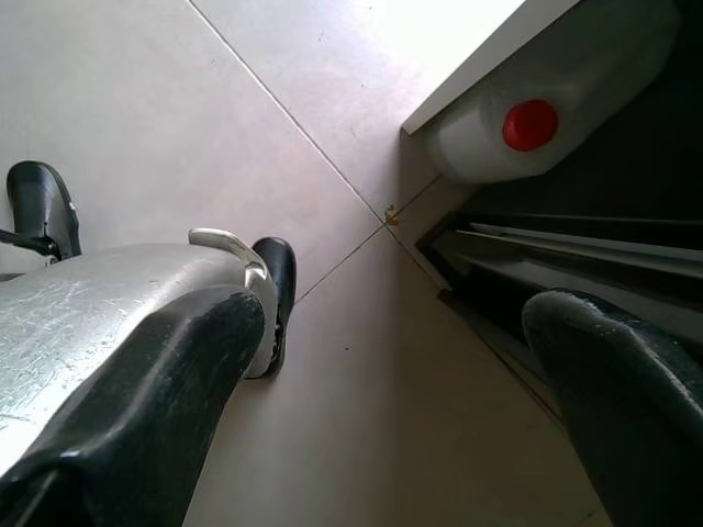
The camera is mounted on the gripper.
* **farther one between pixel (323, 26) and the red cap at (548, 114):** pixel (323, 26)
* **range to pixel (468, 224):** 56.5 cm
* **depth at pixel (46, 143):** 57.3 cm
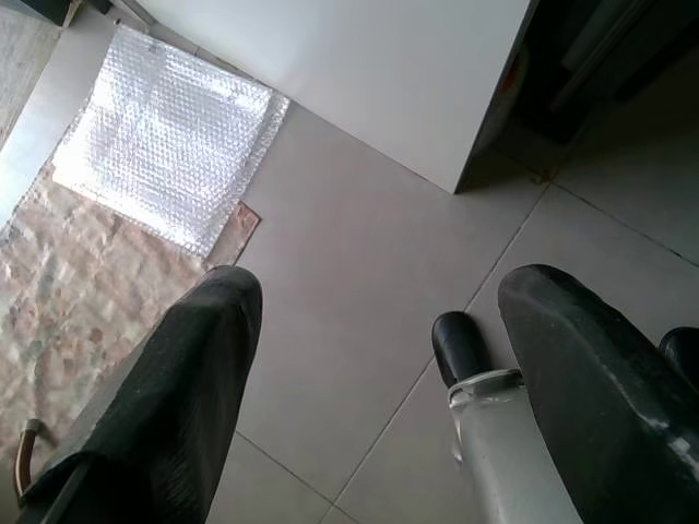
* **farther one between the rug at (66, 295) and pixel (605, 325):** the rug at (66, 295)
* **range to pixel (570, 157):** 61.4 cm
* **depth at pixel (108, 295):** 72.7 cm
